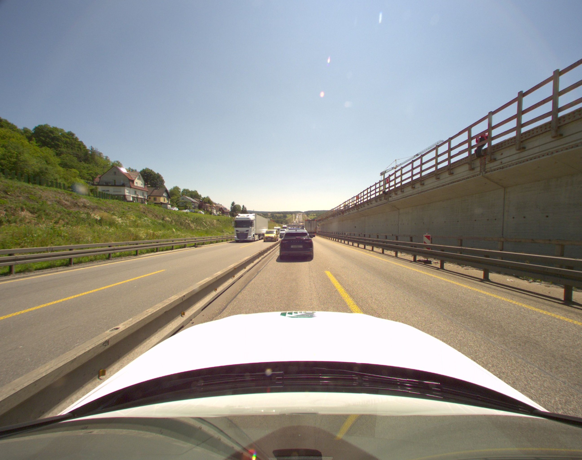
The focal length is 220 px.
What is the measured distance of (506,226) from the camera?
9.68 meters

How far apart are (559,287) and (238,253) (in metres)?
14.4

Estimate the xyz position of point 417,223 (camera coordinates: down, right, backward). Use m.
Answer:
(-0.43, 9.50, -16.93)

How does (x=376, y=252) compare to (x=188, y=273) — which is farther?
(x=376, y=252)

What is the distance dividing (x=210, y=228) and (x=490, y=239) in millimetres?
55213

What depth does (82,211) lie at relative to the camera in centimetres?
1897

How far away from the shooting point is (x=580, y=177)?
7172 mm

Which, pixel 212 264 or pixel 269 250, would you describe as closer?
pixel 212 264

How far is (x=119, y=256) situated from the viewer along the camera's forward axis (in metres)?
12.6

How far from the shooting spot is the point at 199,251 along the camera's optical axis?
16607 mm

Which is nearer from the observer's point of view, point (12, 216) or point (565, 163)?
point (565, 163)

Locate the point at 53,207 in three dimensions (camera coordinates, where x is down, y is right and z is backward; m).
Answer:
(-1.68, -19.44, -17.52)

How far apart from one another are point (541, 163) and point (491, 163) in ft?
5.91

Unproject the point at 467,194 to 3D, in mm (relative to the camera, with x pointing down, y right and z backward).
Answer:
(-1832, 9414, -11878)

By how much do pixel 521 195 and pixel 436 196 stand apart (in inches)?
193

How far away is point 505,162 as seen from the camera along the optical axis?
8.68 meters

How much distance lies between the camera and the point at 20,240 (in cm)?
1059

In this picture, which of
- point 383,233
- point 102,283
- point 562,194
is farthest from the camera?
point 383,233

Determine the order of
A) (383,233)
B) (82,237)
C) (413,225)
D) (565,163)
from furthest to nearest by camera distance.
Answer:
(383,233), (413,225), (82,237), (565,163)

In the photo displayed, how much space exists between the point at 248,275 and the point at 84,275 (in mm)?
5795

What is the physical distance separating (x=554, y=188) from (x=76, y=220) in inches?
1156

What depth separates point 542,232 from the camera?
326 inches

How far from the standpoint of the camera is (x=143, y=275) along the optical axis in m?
7.52
